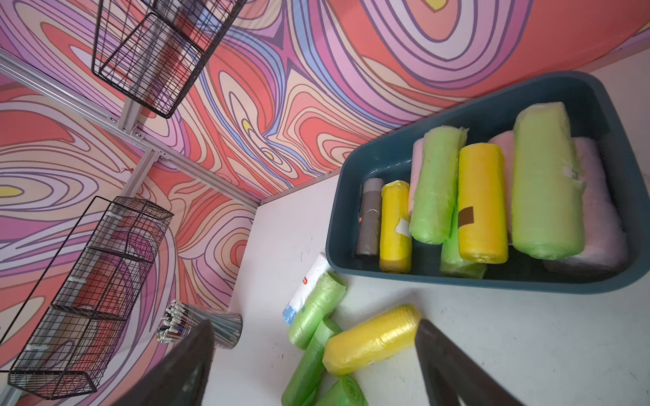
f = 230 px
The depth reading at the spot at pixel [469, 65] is three hundred seventy-two millimetres.
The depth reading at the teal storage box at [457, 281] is two hundred fifty-six millimetres.
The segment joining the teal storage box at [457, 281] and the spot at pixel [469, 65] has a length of three hundred twenty-eight millimetres.
